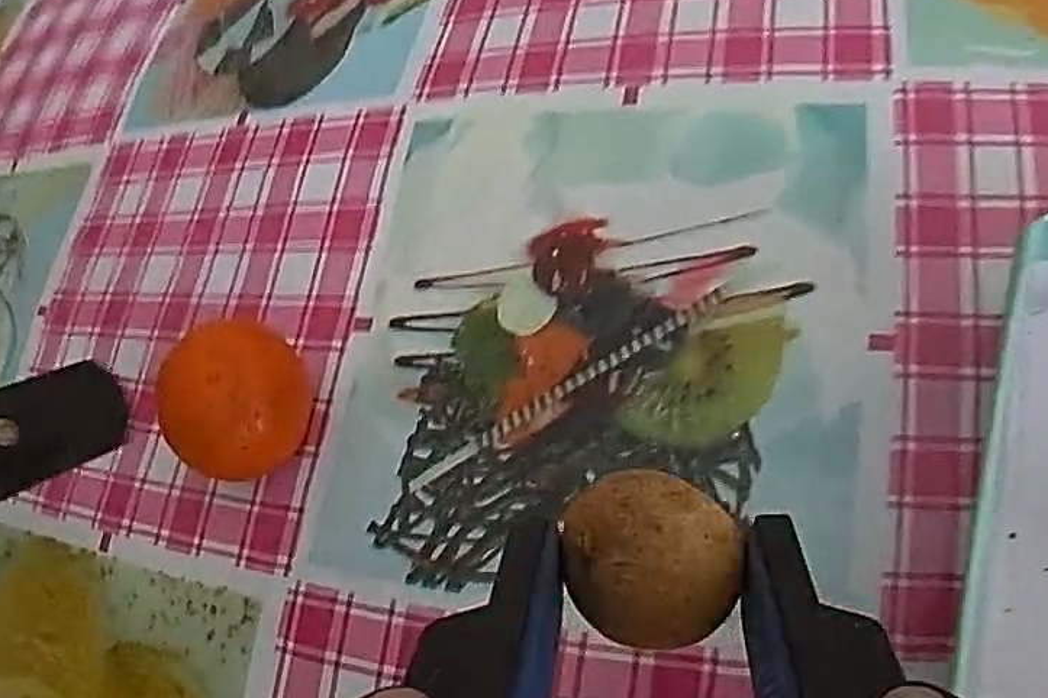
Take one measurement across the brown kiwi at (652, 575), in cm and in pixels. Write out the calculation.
Real size ≈ 2.3 cm
Edges: (652, 469), (652, 652)
Size in pixels = 652 − 469 = 183 px
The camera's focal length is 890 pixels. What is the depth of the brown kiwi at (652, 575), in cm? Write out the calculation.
Distance from the camera = focal length × real size / size in pixels = 890 × 2.3 / 183 = 11.2 cm
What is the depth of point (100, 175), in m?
0.251
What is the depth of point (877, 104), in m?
0.188
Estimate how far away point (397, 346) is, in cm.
19.5
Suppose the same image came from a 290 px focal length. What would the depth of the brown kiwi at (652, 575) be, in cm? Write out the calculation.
Distance from the camera = focal length × real size / size in pixels = 290 × 2.3 / 183 = 3.6 cm
